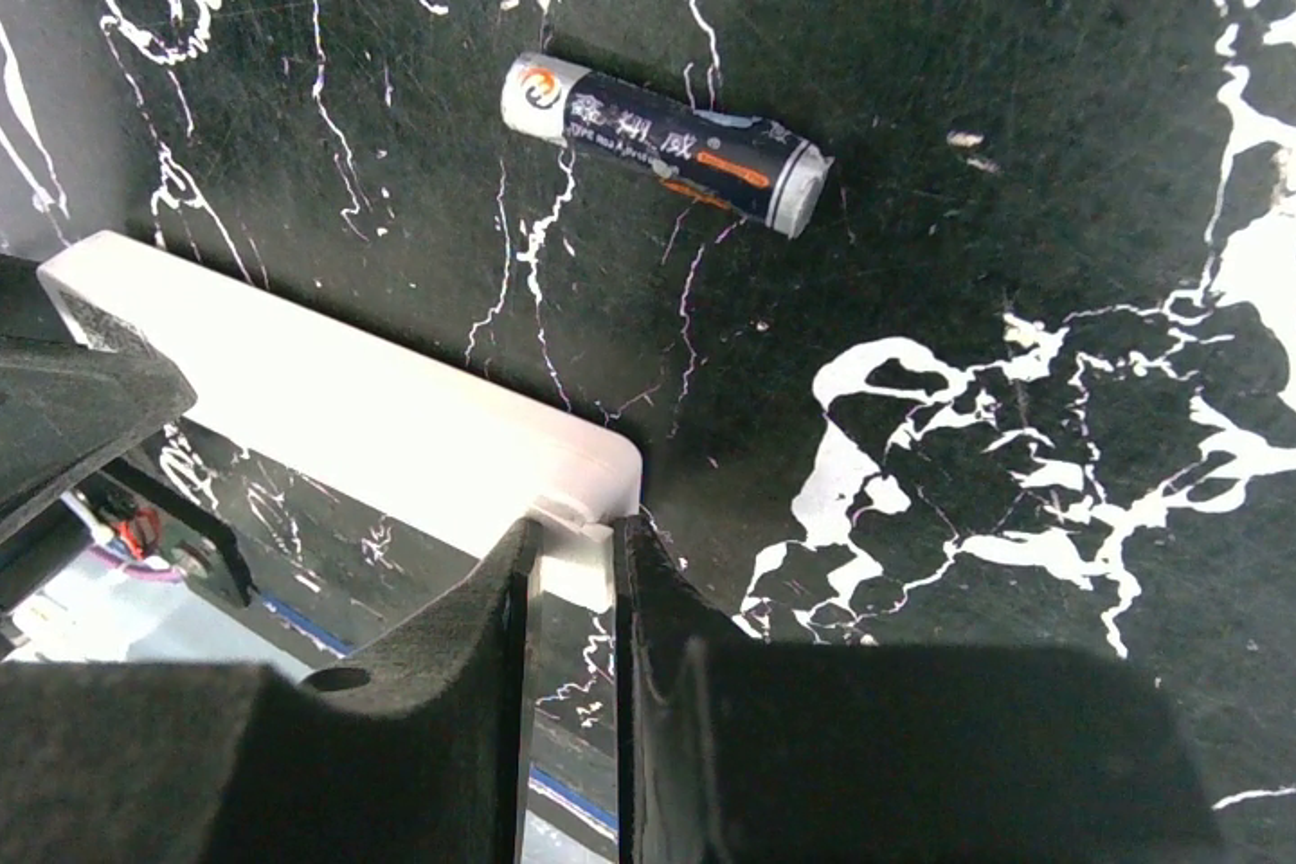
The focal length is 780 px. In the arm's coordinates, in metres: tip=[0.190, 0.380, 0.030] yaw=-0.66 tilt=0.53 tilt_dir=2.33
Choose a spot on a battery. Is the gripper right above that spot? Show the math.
Battery: pixel (740, 162)
Where the gripper would land: (575, 532)
Offset right in the image ≈ 0.022 m
Offset up in the image ≈ 0.076 m
Image right, in the arm's axes = (cos(yaw), sin(yaw)) = (cos(-0.66), sin(-0.66)) = (0.790, -0.613)
Image up, in the arm's axes = (-sin(yaw), cos(yaw)) = (0.613, 0.790)
Move = offset right × image right + offset up × image up = 0.022 × (0.790, -0.613) + 0.076 × (0.613, 0.790) = (0.064, 0.047) m
New position = tip + move = (0.190, 0.380) + (0.064, 0.047) = (0.254, 0.427) m
Length of the move = √(0.064² + 0.047²) = 0.079 m
Lined up (within 0.02 m)? 0.079 ≥ 0.02, so no
